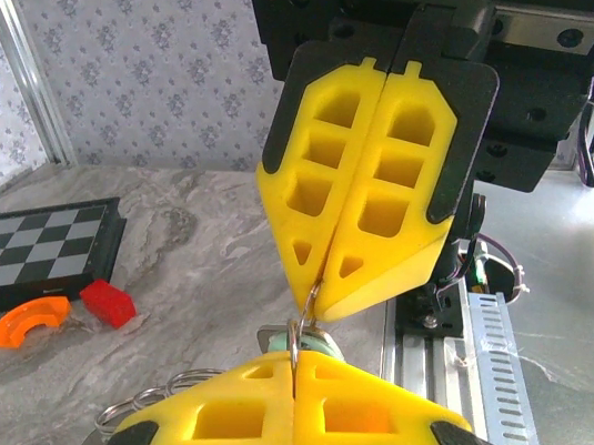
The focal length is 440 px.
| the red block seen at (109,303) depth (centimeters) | 49 |
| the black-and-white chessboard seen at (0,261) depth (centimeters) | 55 |
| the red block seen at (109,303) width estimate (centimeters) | 4 |
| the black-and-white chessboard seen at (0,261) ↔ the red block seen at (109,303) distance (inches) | 7 |
